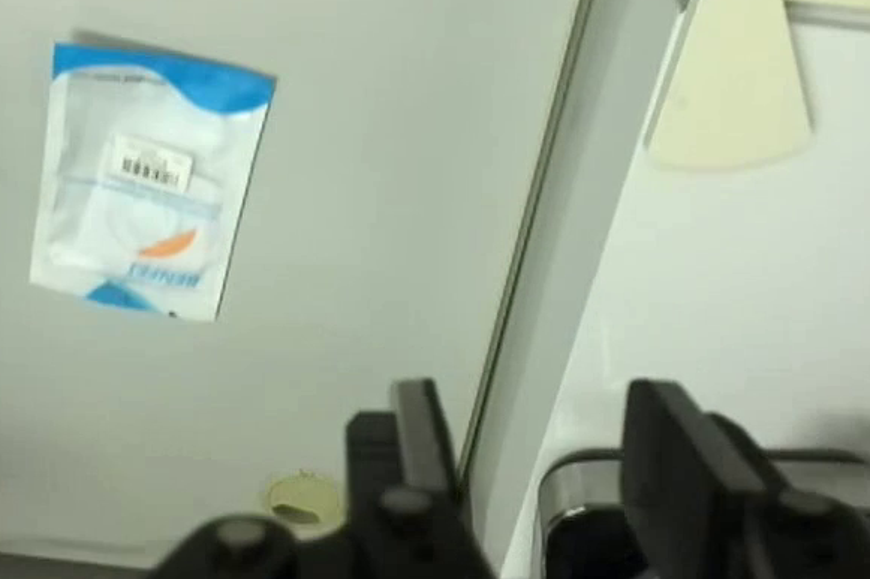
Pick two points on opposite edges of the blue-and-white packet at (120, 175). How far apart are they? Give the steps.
Real size: about 14.1 cm
Endpoints: (42, 160), (245, 199)
Apparent size = sqrt((245 - 42)^2 + (199 - 160)^2) = 207 px
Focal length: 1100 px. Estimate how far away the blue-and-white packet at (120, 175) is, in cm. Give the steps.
Depth = focal length * real size / apparent size = 1100 * 14.1 / 207 = 74.9 cm
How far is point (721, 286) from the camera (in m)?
0.589
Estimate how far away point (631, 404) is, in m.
0.174
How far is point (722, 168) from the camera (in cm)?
54.4
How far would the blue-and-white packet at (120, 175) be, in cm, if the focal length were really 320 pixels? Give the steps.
Depth = focal length * real size / apparent size = 320 * 14.1 / 207 = 21.8 cm
